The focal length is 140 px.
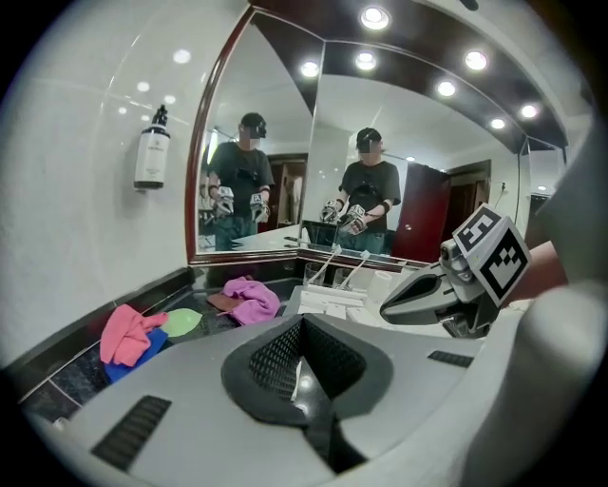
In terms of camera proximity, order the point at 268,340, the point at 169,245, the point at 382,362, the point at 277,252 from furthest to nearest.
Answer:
the point at 277,252 → the point at 169,245 → the point at 268,340 → the point at 382,362

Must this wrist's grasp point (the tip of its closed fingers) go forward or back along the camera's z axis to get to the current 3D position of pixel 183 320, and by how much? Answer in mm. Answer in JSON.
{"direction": "forward", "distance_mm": 171}

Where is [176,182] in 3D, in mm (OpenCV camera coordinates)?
(-316, -148, 281)

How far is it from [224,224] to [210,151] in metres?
0.22

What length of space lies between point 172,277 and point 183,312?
10.2cm

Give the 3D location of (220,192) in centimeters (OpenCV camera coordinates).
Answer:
(-23.8, -14.3, 38.5)

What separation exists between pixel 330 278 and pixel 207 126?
65.3cm

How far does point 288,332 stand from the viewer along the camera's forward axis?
8.1cm

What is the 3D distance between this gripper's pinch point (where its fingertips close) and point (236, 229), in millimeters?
404

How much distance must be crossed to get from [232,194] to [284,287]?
369mm

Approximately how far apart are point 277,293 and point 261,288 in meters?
0.07

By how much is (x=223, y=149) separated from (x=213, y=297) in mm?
444

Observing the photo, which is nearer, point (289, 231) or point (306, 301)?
point (306, 301)

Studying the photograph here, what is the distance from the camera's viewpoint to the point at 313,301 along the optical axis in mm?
384

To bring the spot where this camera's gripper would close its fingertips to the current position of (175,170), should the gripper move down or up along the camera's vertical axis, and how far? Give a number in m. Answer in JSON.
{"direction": "up", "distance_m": 0.228}

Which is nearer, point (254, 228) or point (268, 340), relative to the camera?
point (268, 340)

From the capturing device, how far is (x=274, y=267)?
52.9 cm

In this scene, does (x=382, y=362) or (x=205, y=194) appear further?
(x=205, y=194)

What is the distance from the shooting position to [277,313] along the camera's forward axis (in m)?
0.38

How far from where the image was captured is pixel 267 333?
0.236ft

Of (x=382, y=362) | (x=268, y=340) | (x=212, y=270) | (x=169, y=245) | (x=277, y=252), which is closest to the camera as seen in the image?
(x=382, y=362)

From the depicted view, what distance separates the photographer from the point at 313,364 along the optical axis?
0.08 m

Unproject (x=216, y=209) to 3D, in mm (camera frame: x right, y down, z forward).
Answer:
(-253, -92, 388)

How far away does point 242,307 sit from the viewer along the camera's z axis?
343 mm

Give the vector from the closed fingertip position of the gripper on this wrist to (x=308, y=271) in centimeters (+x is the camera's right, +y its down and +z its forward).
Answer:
(1.9, 5.8, 39.3)

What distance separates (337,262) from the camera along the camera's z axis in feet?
1.75

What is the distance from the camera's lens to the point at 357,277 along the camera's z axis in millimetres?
544
